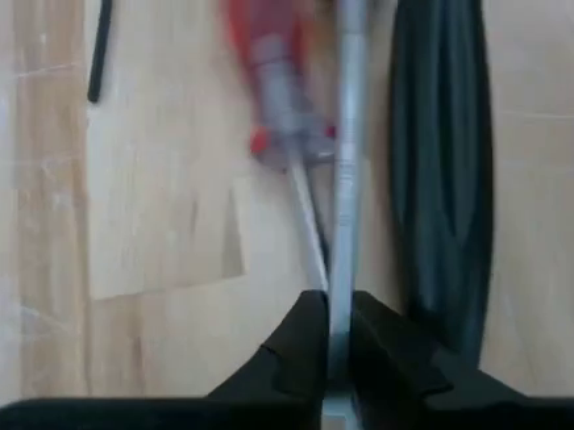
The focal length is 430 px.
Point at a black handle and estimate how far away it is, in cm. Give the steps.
Location: (440, 171)
Edges: (391, 182), (493, 182)
Size in the image = 493 - 391 = 102 px
True size ≈ 2.7 cm
Distance from the camera = focal length * true size / size in the image = 430 * 2.7 / 102 = 11.4 cm
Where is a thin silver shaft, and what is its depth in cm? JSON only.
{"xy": [342, 157], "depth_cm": 12.2}
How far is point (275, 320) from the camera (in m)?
0.131
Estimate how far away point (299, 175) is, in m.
0.133
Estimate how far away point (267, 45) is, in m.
0.133
